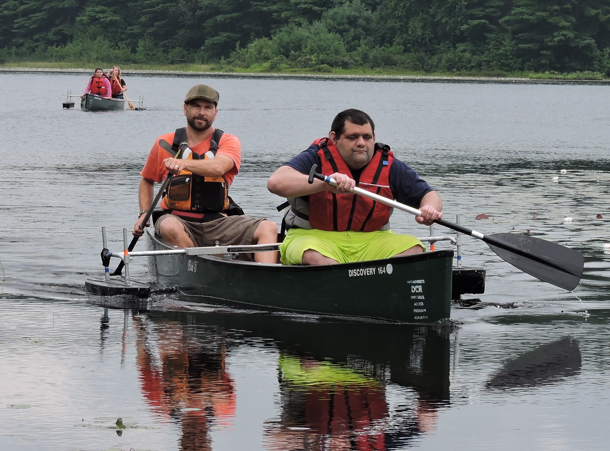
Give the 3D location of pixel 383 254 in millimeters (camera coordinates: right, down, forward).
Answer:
(484, 180, 14062)

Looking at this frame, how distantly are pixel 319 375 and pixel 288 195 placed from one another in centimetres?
237

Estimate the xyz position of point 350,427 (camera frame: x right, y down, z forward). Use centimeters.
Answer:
(19, 84, 942)

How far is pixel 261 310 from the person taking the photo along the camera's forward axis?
15.0 metres

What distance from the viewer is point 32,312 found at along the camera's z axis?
14.9m

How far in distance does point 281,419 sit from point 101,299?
21.5 ft

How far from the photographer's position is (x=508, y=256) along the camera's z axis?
49.3ft

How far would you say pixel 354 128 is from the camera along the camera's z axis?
13.4m

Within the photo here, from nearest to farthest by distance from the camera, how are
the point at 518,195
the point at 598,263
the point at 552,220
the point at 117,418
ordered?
the point at 117,418, the point at 598,263, the point at 552,220, the point at 518,195

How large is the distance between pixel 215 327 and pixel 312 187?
1.33m

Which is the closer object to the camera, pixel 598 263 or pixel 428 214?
pixel 428 214

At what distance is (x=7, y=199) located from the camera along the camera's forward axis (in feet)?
89.5

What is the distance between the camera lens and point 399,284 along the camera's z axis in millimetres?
13484

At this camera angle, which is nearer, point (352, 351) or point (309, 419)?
point (309, 419)

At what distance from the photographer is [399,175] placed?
1403 cm

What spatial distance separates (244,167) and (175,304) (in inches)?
821

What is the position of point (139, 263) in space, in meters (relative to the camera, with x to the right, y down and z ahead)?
(-1.44, 0.33, 19.72)

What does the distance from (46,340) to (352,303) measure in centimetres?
200

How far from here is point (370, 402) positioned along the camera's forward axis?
10.3 m

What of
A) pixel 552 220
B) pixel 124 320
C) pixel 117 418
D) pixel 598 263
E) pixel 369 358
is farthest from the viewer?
pixel 552 220

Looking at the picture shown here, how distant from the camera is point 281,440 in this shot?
9055mm

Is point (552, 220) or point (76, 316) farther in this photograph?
point (552, 220)

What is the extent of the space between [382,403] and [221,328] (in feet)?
12.7
